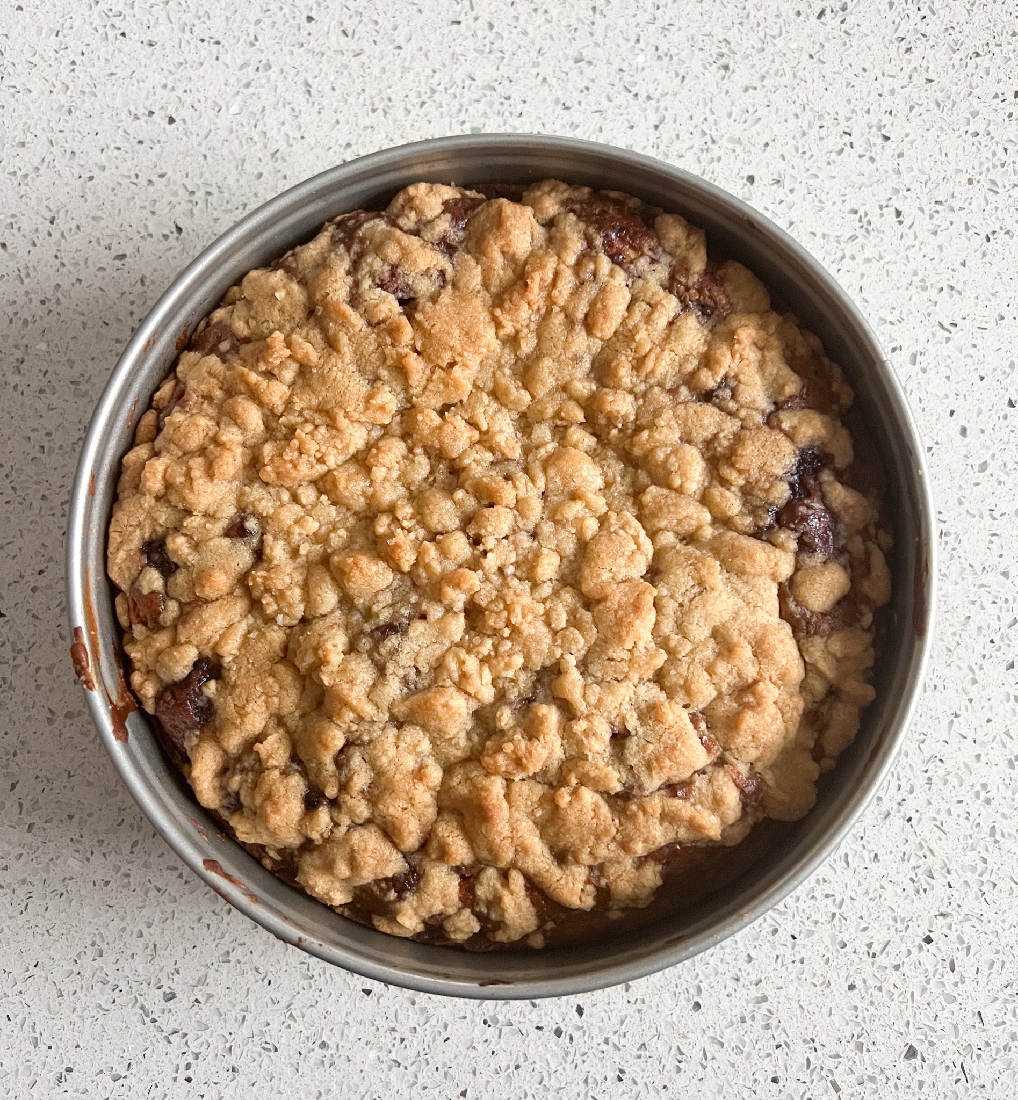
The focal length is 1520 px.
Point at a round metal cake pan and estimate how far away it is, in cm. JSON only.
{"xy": [721, 240], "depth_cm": 42.9}
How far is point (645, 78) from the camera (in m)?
0.48
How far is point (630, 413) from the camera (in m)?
0.40
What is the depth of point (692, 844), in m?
0.40
